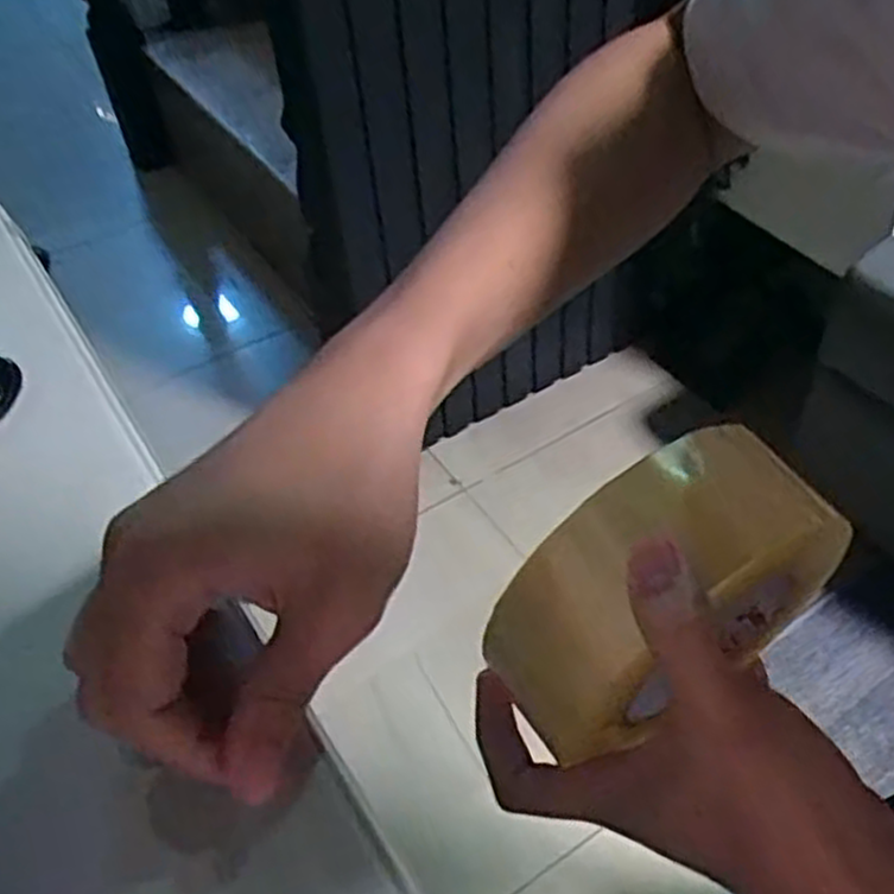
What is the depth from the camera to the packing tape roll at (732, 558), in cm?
31.0
